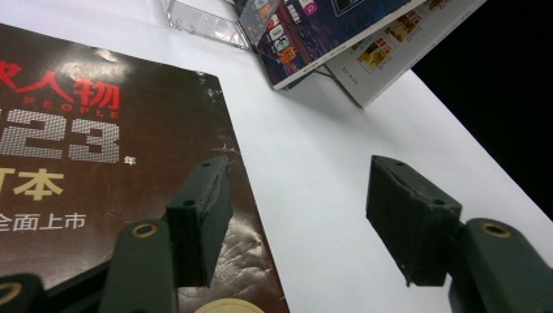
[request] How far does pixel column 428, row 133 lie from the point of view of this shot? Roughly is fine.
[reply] approx. 40 centimeters
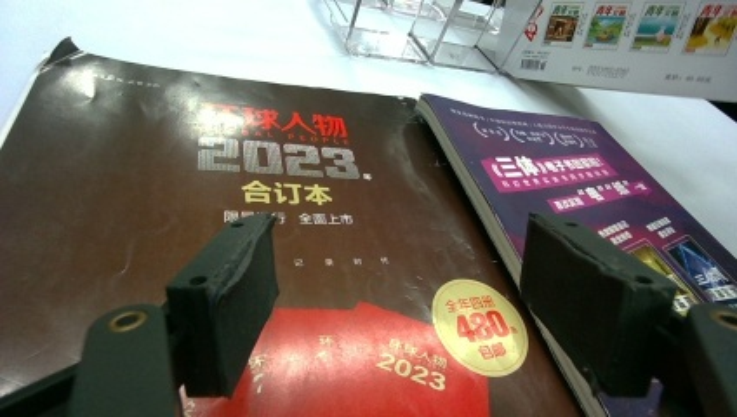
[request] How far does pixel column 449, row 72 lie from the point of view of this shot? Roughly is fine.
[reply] approx. 33 centimeters
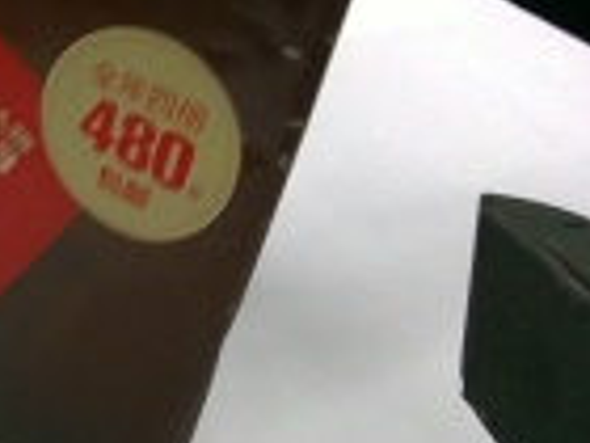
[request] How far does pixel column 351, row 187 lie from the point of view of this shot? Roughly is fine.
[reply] approx. 40 centimeters
